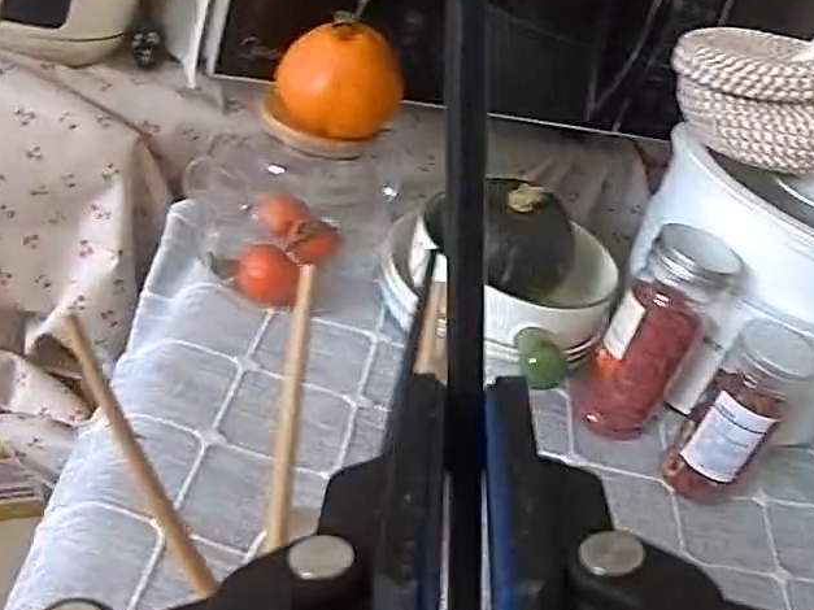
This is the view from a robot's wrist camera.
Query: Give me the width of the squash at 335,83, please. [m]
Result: 0.079 m wide.
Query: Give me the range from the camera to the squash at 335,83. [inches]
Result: The squash at 335,83 sits about 18.9 in away.
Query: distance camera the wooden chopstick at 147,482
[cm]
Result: Close to 19.5 cm.
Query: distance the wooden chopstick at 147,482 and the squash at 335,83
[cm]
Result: Straight line: 32.2 cm.
